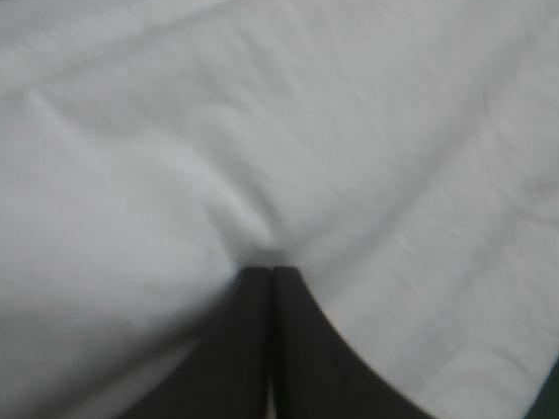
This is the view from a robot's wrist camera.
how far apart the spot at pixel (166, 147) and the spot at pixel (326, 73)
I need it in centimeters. 4.9
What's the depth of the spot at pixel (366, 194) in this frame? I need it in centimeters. 13.6
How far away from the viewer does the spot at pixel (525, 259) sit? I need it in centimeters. 16.8
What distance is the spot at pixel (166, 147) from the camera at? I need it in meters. 0.111
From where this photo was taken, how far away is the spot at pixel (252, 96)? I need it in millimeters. 121
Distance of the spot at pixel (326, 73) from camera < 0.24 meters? Yes.
